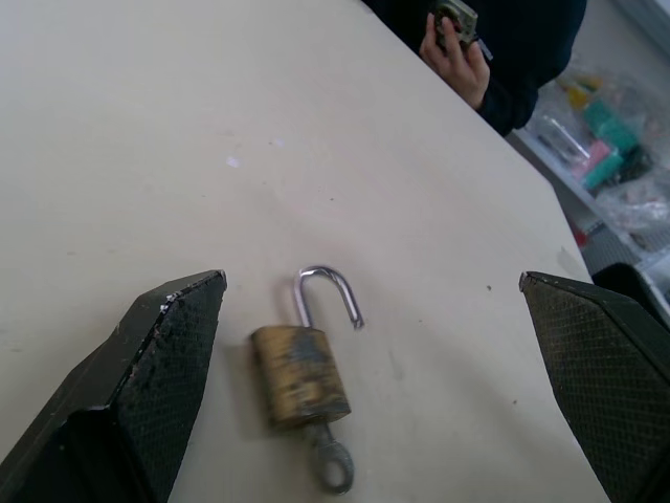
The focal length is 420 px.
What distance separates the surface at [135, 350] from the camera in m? 0.064 m
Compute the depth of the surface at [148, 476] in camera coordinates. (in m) 0.063 m
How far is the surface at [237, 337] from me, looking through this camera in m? 0.107 m
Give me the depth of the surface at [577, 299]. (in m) 0.080 m
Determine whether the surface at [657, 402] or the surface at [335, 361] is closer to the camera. the surface at [657, 402]
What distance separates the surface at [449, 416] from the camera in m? 0.134 m
